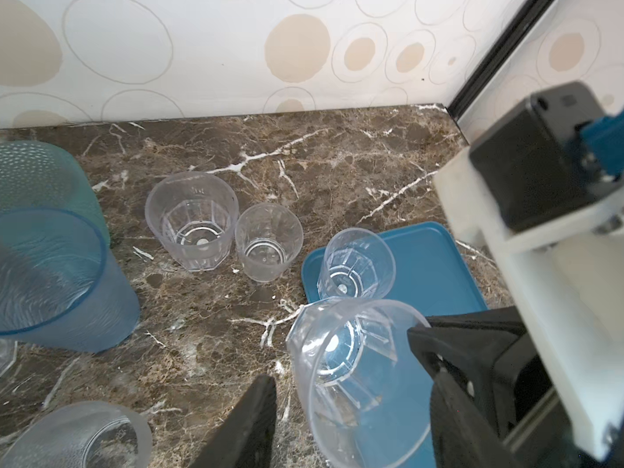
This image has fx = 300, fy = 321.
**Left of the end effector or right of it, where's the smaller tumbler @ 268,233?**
left

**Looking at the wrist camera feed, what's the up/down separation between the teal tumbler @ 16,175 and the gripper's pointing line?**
up by 0.007 m

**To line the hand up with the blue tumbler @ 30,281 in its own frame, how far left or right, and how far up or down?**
left by 0.265 m, down by 0.063 m

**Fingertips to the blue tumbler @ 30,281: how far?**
approx. 0.305 m

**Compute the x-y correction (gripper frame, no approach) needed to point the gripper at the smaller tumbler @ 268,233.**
left by 0.110 m, down by 0.102 m

